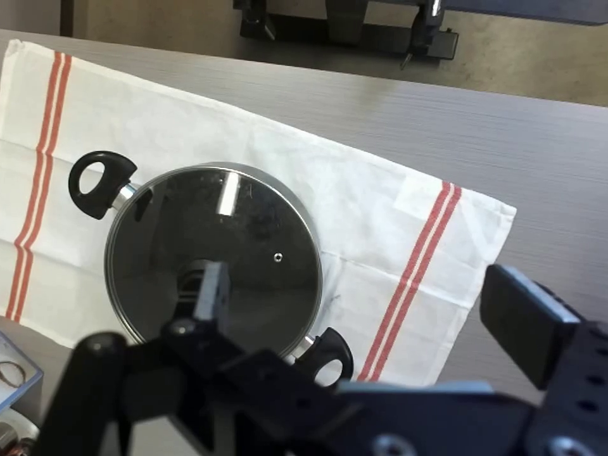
Say the depth of pixel x=109, y=83. Report lengths in centimetres. Digits only. 57.6
Which one is deeper in the image, pixel x=8, y=354 or pixel x=144, y=235? pixel x=8, y=354
Which is closest to the camera between pixel x=152, y=351 and pixel x=387, y=125? pixel x=152, y=351
Say the depth of pixel x=79, y=319. Report lengths in centimetres. Digits only. 66.0
How much distance separates the camera from pixel x=523, y=256? Report lengths in centimetres. Digits only. 57.7
Roughly how far is pixel x=109, y=83 from pixel x=523, y=256 in the actual scene? Report lengths in centimetres. Digits only. 55.2
How much is the distance from pixel x=8, y=354 to pixel x=387, y=125? Report lengths in centimetres. Digits only. 60.0
